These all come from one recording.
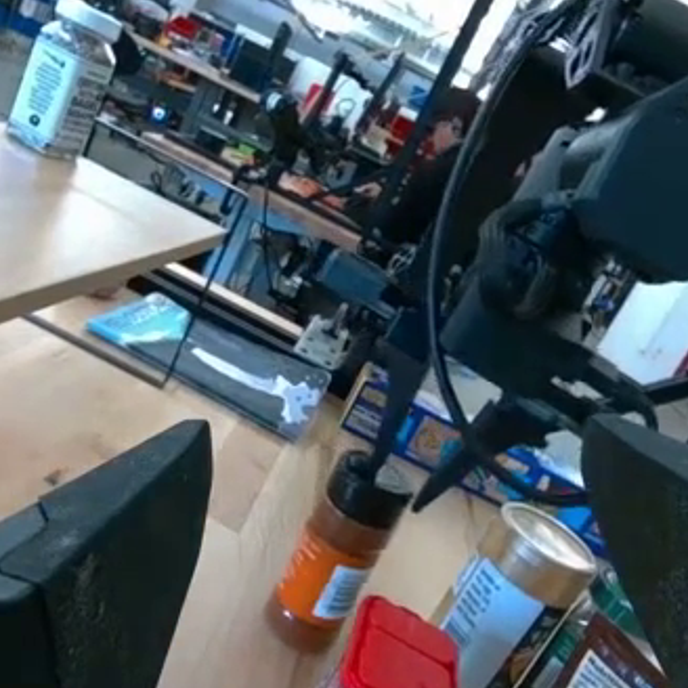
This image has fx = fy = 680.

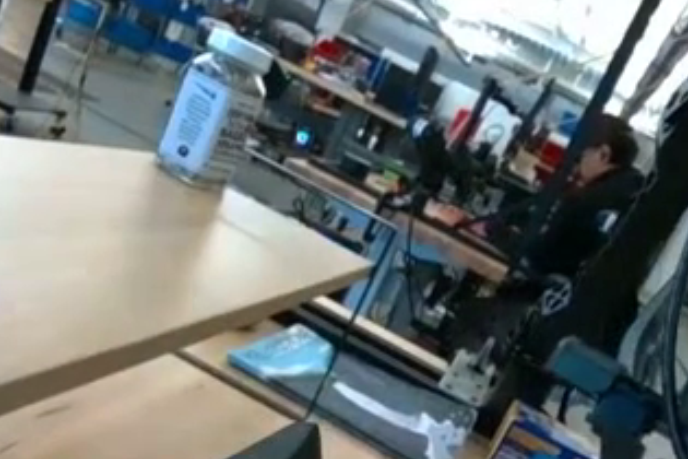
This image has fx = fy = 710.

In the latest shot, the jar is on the left.
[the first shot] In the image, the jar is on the left.
